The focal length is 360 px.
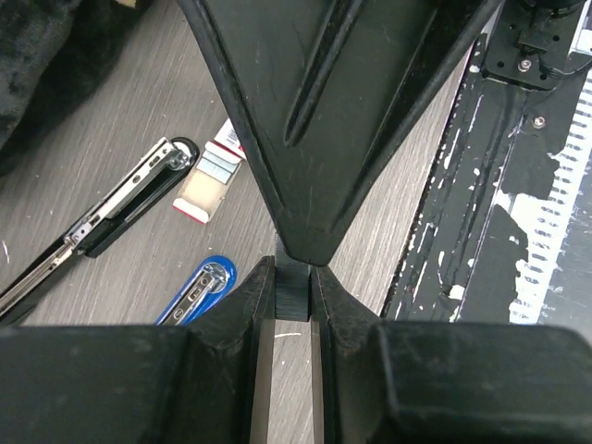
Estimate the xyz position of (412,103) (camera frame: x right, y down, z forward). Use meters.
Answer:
(0.026, -0.027, 0.082)

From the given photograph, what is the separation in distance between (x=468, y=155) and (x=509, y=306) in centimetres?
14.3

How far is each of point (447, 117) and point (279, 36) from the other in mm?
316

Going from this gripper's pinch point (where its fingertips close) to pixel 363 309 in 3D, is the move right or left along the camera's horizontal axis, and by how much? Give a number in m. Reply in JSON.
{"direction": "right", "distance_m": 0.020}

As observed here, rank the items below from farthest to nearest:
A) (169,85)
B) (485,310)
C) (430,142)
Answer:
(169,85)
(430,142)
(485,310)

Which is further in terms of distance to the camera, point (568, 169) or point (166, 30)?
point (166, 30)

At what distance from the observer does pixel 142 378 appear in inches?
1.25

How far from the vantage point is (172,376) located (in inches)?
1.30

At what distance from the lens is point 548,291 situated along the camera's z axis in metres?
0.324

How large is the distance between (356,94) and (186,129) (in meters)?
0.316

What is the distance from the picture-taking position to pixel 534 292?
0.324 meters

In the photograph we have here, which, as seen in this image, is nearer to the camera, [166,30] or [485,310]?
[485,310]

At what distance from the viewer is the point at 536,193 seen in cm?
33.2

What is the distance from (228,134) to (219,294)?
153 millimetres

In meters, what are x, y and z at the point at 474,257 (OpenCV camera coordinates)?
(0.164, 0.032, 0.333)

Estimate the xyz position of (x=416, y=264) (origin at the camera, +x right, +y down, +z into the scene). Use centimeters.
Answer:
(11.2, 3.8, 33.8)

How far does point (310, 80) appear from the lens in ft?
0.266

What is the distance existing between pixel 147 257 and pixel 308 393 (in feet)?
0.661

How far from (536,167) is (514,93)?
74 mm

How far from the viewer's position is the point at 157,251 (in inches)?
14.03

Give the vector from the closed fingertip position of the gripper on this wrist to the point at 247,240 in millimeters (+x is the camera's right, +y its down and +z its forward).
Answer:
(-45, 0, 201)

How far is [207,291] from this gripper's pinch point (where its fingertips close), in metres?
0.207

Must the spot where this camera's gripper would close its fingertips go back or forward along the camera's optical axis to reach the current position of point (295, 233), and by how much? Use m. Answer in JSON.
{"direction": "back", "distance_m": 0.054}

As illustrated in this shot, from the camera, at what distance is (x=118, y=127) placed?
372 mm

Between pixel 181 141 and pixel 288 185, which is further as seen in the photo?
pixel 181 141

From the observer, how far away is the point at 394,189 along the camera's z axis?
345 millimetres

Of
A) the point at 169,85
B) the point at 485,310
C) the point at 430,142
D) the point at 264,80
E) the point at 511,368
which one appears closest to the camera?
the point at 511,368
